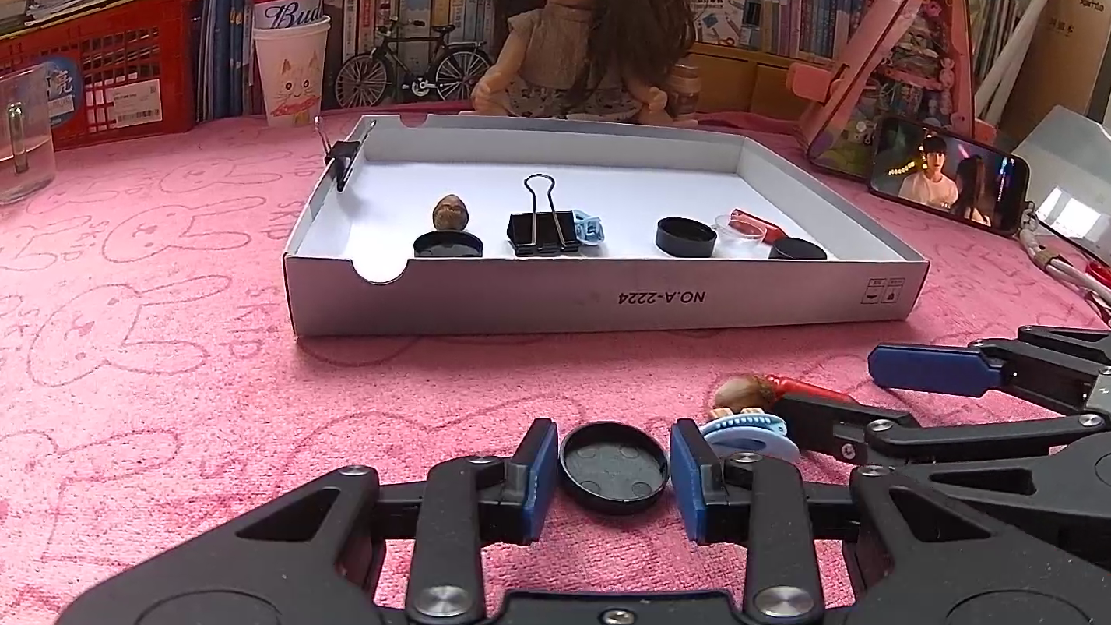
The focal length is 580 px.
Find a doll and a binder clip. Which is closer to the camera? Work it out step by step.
Doll: at (592, 3), depth ≈ 48.4 cm
Binder clip: at (532, 231), depth ≈ 28.5 cm
Comparison: 28.5 < 48.4
Closer: binder clip
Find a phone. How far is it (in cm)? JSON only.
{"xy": [930, 168], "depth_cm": 48.1}
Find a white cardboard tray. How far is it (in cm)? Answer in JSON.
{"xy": [355, 277], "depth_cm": 19.4}
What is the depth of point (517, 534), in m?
0.099
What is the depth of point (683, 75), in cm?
57.6
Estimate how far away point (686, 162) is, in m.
0.451
